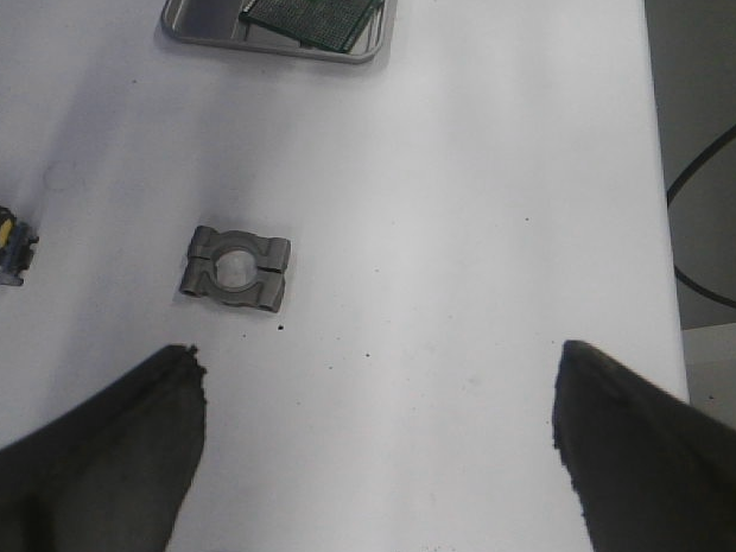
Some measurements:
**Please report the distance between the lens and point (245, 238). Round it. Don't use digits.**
thirty-two centimetres

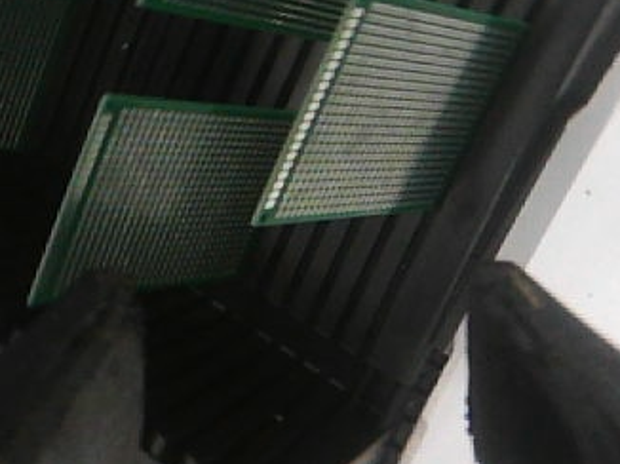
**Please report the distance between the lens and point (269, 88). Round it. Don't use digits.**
twenty-nine centimetres

